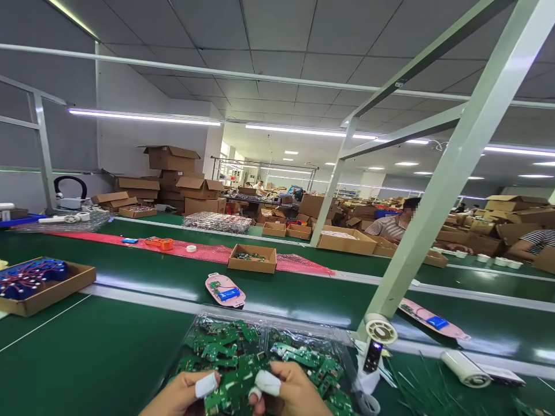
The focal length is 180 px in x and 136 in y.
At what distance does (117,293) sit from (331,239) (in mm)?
1132

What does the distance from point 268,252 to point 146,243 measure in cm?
65.7

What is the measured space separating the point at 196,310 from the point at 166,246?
52.6 cm

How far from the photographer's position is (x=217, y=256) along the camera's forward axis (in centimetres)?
88.1

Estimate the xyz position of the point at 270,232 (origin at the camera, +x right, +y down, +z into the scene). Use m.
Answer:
(-0.056, 0.253, 1.403)

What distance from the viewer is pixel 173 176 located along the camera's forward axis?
2.82m

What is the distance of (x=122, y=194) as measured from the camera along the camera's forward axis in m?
1.41

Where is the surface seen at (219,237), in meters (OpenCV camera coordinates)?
(-0.425, 0.291, 1.287)

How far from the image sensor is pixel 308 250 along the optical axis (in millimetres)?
1259

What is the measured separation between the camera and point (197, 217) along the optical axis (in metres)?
1.36

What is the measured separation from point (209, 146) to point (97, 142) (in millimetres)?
1816

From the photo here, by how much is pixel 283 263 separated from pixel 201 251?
0.43 metres

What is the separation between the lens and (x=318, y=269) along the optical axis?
0.93 meters

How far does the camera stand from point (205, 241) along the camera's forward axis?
1.30 metres

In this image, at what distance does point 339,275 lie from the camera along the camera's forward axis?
2.983ft

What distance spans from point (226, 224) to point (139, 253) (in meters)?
0.58

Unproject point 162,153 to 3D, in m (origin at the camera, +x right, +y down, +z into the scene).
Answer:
(-1.781, -1.122, 2.635)

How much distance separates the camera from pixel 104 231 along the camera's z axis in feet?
3.42
